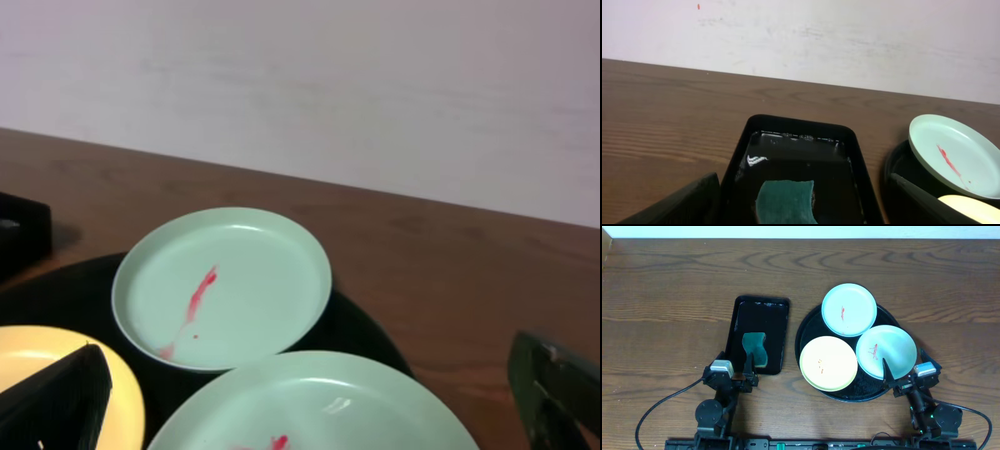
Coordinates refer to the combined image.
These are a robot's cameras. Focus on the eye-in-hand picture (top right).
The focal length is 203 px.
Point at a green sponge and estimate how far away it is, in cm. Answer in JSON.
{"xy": [787, 200], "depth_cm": 25.4}
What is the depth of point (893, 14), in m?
0.52
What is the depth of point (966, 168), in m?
0.36
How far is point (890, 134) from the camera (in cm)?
43.7
